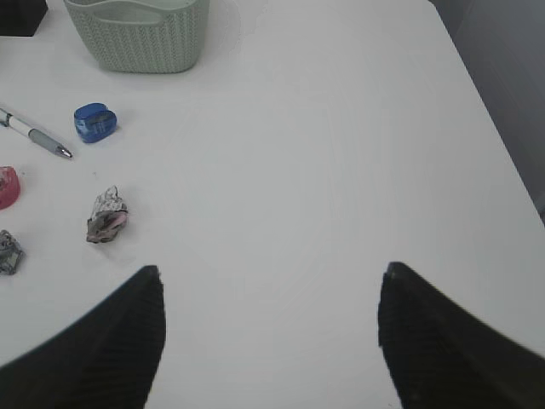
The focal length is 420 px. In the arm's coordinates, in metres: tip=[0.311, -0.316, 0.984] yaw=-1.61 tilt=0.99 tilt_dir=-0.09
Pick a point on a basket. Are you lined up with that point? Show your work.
Basket: pixel (145, 36)
Where the gripper would land if lowered vertically: (244, 386)
Error right in the image ≈ -0.117 m
Error up in the image ≈ 0.350 m
Image right, in the arm's axes = (cos(yaw), sin(yaw)) = (cos(-1.61), sin(-1.61)) = (-0.039, -0.999)
Image up, in the arm's axes = (-sin(yaw), cos(yaw)) = (0.999, -0.039)
Move = error right × image right + error up × image up = -0.117 × (-0.039, -0.999) + 0.350 × (0.999, -0.039) = (0.354, 0.103) m
Target = tip + move = (0.311, -0.316) + (0.354, 0.103) = (0.665, -0.213) m
Length of the move = √(0.354² + 0.103²) = 0.369 m
Lined up (within 0.02 m)? 0.369 ≥ 0.02, so no
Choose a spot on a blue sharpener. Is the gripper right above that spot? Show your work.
Blue sharpener: pixel (95, 123)
Where the gripper would land if lowered vertically: (244, 386)
Error right in the image ≈ -0.156 m
Error up in the image ≈ 0.248 m
Image right, in the arm's axes = (cos(yaw), sin(yaw)) = (cos(-1.61), sin(-1.61)) = (-0.039, -0.999)
Image up, in the arm's axes = (-sin(yaw), cos(yaw)) = (0.999, -0.039)
Move = error right × image right + error up × image up = -0.156 × (-0.039, -0.999) + 0.248 × (0.999, -0.039) = (0.254, 0.146) m
Target = tip + move = (0.311, -0.316) + (0.254, 0.146) = (0.565, -0.170) m
Length of the move = √(0.254² + 0.146²) = 0.293 m
Lined up (within 0.02 m)? 0.293 ≥ 0.02, so no
